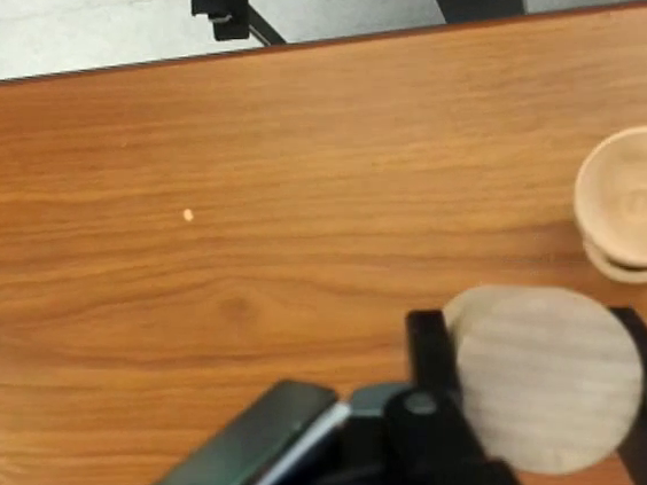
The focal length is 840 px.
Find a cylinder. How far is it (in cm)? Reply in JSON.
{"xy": [551, 384], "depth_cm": 13.6}
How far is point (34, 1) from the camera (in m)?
1.263
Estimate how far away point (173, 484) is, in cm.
10.4
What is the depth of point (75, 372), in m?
0.397
